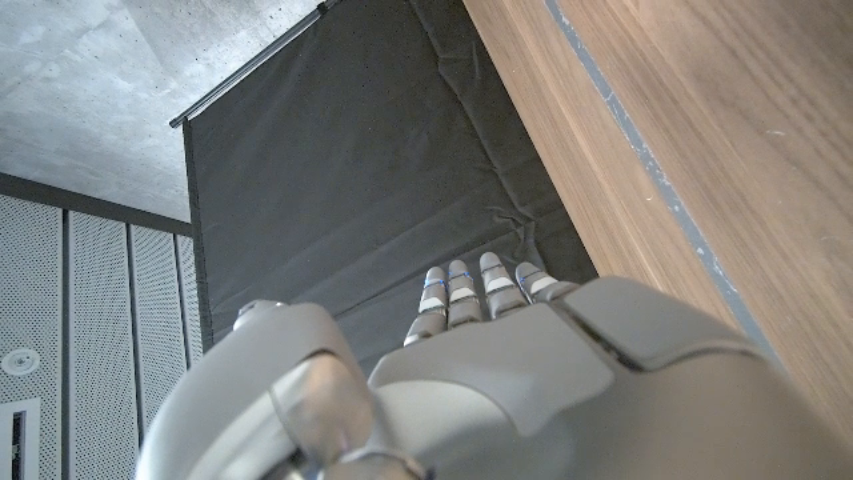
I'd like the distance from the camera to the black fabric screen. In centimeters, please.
68.2

